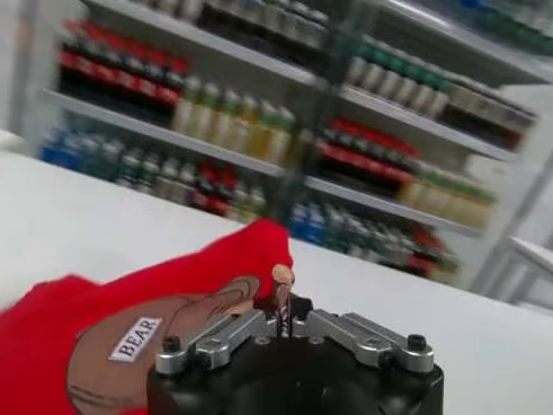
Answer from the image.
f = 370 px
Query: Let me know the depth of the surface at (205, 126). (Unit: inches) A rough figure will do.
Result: 54 in
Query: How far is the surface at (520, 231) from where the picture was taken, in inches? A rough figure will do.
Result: 95 in
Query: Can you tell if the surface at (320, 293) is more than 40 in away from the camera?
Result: no
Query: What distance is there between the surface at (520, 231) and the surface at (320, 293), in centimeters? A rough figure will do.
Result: 241 cm
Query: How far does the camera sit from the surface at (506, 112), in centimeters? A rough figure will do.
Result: 153 cm
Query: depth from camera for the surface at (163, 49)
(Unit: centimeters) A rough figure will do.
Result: 149 cm
